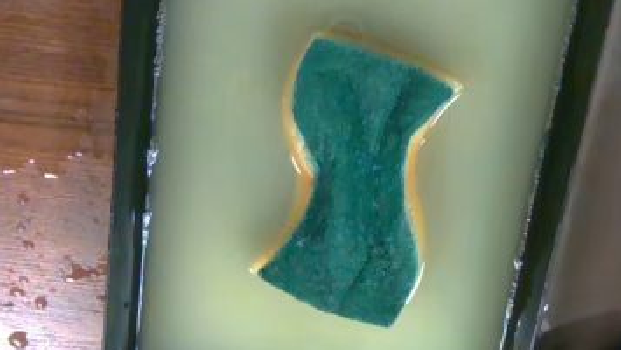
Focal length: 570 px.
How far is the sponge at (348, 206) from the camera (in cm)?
27.0
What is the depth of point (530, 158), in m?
0.28
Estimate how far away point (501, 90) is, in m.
0.27
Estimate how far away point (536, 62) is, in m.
0.27
